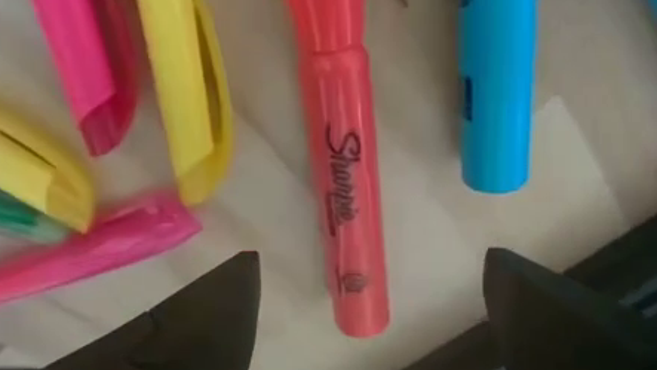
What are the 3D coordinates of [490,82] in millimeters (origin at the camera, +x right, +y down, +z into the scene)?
(39, -24, 115)

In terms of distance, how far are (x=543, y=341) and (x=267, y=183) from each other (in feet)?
0.27

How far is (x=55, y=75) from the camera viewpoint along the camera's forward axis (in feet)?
0.37

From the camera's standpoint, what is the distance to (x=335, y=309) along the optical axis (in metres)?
0.15

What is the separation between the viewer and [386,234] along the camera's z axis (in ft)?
0.51

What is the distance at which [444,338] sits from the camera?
0.19 meters

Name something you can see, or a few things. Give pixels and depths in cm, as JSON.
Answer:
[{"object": "yellow marker", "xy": [178, 52], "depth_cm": 10.6}, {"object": "blue marker", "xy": [497, 52], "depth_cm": 11.1}]

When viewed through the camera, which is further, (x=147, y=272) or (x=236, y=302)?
(x=147, y=272)

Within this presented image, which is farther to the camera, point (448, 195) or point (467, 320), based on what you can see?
point (467, 320)

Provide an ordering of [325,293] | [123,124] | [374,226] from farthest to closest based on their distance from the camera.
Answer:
1. [325,293]
2. [374,226]
3. [123,124]

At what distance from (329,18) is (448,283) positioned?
107 mm

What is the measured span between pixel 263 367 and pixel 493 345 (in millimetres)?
87

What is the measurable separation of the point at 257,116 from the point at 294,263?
53mm

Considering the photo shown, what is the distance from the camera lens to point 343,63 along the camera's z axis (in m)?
0.11

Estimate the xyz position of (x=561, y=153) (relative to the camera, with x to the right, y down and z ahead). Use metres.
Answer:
(0.072, -0.010, 0.148)

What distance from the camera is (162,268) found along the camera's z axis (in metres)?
0.15

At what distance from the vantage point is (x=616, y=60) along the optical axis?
0.13m

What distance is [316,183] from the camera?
129 millimetres
